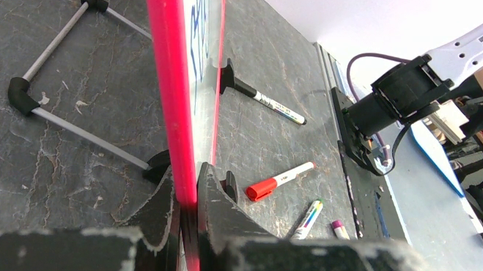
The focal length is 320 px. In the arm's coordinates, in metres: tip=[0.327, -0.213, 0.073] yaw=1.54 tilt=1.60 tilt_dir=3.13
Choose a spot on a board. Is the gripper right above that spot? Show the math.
Board: pixel (177, 41)
Spot straight below the gripper: (126, 226)
Offset right in the image: about -0.049 m (as if seen from straight overhead; perspective puts the point's pixel right of the landing spot)
Offset up in the image: about -0.031 m (as if seen from straight overhead; perspective puts the point's pixel above the landing spot)
Image right, in the arm's axes = (cos(yaw), sin(yaw)) = (cos(1.54), sin(1.54)) = (0.031, 1.000)
Image up, in the arm's axes = (-sin(yaw), cos(yaw)) = (-1.000, 0.031)
Move = offset right * image right + offset up * image up = -0.049 * (0.031, 1.000) + (-0.031) * (-1.000, 0.031) = (0.029, -0.050) m
New position = tip + move = (0.327, -0.213) + (0.029, -0.050) = (0.356, -0.263) m
Distance to move = sqrt(0.029^2 + (-0.050)^2) = 0.058 m
Lined up (within 0.02 m)? 0.058 >= 0.02, so no
